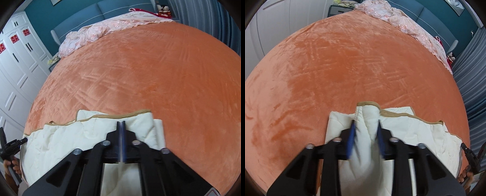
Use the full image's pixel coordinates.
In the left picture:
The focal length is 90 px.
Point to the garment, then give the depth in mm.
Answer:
[67,138], 206 mm

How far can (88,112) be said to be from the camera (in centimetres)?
23.4

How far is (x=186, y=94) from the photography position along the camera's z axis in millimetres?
190

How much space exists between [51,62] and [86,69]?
1.67 m

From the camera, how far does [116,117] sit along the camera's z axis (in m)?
0.18

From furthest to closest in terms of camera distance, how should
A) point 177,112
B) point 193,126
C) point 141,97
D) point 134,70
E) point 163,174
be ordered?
point 134,70 > point 141,97 > point 177,112 > point 193,126 > point 163,174

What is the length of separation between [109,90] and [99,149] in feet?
0.78

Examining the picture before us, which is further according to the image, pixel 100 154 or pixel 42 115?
pixel 42 115

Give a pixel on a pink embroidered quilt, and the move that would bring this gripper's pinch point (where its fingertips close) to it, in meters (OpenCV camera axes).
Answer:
[96,33], offset (-0.301, -0.881, 0.775)

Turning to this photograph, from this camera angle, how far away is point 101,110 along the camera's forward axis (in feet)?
0.84

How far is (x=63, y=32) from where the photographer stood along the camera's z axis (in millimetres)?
1065

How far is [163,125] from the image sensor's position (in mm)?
173

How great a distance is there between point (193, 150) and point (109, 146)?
0.519 ft

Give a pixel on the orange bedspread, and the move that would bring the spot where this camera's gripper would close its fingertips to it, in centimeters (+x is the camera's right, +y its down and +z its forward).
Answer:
(150, 68), offset (10.1, -14.9, 16.2)

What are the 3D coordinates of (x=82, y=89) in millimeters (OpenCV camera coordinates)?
(-158, -47, 356)

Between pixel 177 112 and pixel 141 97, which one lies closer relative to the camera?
pixel 177 112

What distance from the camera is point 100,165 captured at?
5.3cm

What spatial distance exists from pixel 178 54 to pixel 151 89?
0.23m

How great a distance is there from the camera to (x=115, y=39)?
2.140 feet

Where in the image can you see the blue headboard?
[120, 10]

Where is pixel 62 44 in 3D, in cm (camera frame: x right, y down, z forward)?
(-92.7, -91.3, 106.9)
